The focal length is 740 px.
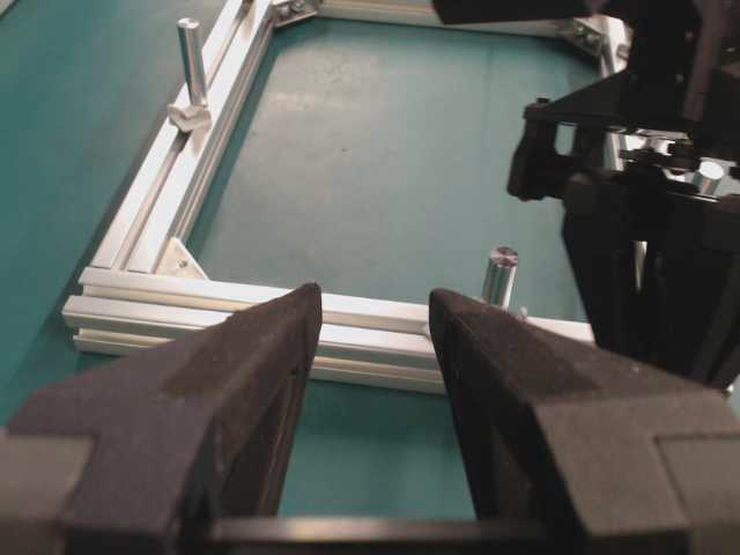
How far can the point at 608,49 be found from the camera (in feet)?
1.682

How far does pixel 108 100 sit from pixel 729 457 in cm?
49.9

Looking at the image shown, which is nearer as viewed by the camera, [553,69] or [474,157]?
[474,157]

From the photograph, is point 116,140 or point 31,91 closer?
point 116,140

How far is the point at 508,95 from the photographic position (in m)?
0.513

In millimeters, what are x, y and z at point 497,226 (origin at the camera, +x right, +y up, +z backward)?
(81, 27, -423)

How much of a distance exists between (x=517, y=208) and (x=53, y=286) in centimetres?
26.2

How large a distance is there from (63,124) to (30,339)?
0.592 feet

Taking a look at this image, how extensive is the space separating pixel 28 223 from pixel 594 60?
0.407 metres

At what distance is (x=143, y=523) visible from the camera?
0.062m

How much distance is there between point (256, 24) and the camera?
1.722 feet

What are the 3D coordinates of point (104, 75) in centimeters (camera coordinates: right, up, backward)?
(-18.0, 14.1, -52.3)

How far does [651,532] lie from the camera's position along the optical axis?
0.061 metres

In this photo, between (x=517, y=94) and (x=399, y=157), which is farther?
(x=517, y=94)

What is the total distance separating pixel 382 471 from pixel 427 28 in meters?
0.381

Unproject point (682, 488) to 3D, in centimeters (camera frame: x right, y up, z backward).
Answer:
(2.9, -1.9, -6.5)

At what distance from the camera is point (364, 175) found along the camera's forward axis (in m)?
0.452

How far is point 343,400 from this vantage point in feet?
1.118

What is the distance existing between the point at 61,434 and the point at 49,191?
0.402 meters

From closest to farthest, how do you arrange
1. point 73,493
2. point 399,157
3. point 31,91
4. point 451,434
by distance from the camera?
1. point 73,493
2. point 451,434
3. point 399,157
4. point 31,91

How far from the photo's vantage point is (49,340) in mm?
362

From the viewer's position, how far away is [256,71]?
0.523 m

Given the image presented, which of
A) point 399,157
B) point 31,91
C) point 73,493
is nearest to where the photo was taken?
point 73,493
